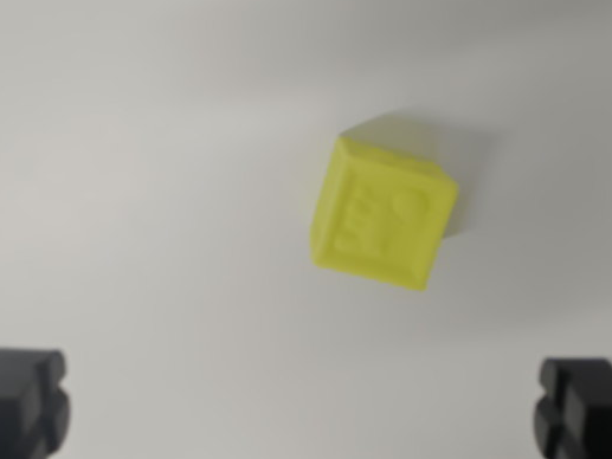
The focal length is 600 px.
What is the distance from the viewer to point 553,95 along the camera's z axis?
0.30m

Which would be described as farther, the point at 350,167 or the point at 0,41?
the point at 0,41

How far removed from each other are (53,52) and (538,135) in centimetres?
24.7

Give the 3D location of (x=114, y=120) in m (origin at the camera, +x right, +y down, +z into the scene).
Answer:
(-0.098, -0.056, 0.306)

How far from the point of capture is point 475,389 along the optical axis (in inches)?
14.04

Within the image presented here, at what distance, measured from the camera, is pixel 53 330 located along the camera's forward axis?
343 mm

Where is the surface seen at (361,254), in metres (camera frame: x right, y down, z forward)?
(0.026, 0.012, 0.275)

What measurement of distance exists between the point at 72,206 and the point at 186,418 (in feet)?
0.46

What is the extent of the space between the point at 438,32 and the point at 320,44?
0.06 meters

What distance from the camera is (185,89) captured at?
301 millimetres

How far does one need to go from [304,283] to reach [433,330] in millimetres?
79

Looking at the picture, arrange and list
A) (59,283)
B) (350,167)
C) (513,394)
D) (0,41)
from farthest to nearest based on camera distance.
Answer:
(513,394)
(59,283)
(0,41)
(350,167)

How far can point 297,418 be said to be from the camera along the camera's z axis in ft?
1.19

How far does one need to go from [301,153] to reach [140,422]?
0.19 metres

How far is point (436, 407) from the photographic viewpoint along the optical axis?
1.182 feet

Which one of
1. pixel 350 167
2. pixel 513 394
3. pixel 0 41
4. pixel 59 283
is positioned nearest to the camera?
pixel 350 167

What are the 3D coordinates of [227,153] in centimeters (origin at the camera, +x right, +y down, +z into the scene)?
(-4.1, -4.0, 31.1)

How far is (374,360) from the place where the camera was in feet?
1.15

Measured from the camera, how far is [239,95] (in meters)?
0.30

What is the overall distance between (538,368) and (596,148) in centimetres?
13.0

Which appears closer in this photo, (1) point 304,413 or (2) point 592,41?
(2) point 592,41

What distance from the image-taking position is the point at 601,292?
33.7cm
